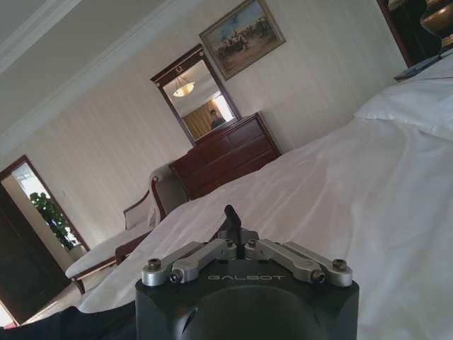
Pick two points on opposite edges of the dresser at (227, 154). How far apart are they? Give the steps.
Real size: about 114.3 cm
Endpoints: (178, 178), (269, 134)
Apparent size = sqrt((269 - 178)^2 + (178 - 134)^2) = 101 px
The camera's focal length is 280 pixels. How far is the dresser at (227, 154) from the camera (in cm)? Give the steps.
Distance = focal length * real size / apparent size = 280 * 114.3 / 101 = 316.9 cm
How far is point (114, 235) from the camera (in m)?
4.110
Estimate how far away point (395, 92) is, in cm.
98.1
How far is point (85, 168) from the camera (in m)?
3.944
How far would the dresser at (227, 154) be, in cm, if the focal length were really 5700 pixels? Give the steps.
Distance = focal length * real size / apparent size = 5700 * 114.3 / 101 = 6450.6 cm
